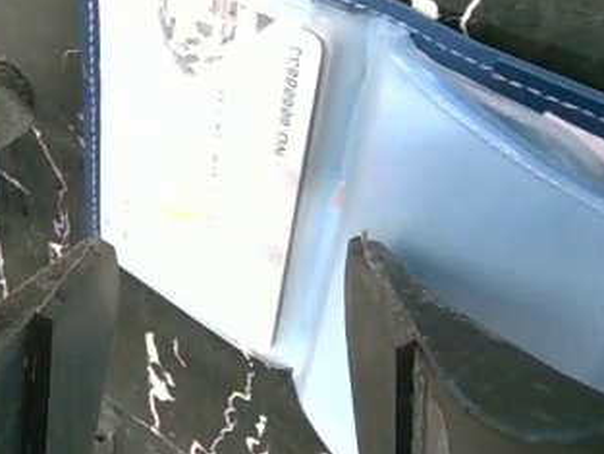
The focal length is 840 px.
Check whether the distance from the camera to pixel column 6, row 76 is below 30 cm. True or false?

true

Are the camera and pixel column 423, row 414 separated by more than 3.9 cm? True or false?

true

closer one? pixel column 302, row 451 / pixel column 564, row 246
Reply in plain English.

The nearer one is pixel column 564, row 246.

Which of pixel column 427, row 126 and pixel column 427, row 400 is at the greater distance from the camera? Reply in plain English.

Pixel column 427, row 126, by depth.

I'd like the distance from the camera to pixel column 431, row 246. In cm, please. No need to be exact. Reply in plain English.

I'd say 14 cm.

